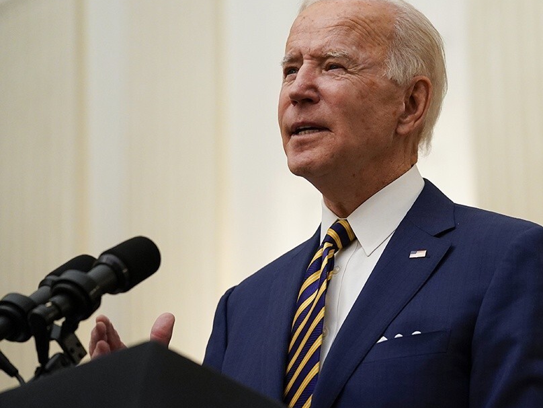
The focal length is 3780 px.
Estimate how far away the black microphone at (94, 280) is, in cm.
420.9
